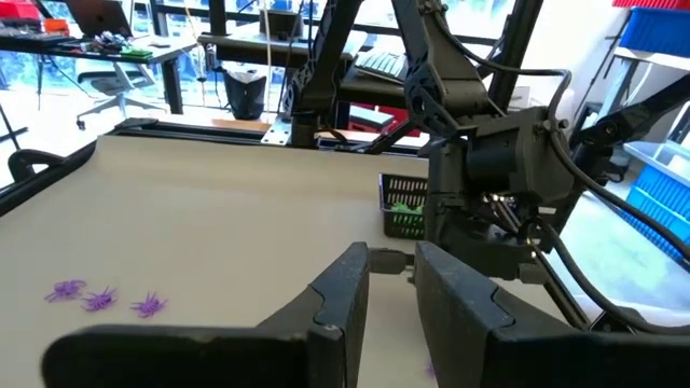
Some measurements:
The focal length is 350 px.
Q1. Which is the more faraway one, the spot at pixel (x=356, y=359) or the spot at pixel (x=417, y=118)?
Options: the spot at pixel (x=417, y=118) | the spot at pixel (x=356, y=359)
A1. the spot at pixel (x=417, y=118)

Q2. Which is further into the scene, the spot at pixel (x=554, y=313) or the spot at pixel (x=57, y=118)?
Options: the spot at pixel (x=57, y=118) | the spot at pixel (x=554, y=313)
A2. the spot at pixel (x=57, y=118)

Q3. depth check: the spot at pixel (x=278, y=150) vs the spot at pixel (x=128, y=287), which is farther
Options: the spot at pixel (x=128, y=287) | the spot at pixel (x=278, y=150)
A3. the spot at pixel (x=278, y=150)

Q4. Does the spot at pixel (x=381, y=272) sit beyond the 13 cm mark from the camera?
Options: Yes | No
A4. Yes

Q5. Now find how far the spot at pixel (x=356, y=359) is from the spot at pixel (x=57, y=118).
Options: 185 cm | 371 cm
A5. 371 cm

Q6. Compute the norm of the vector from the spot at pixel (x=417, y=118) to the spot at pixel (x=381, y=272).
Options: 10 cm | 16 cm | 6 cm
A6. 16 cm

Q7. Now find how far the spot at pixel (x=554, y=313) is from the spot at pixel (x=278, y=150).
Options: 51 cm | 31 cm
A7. 51 cm

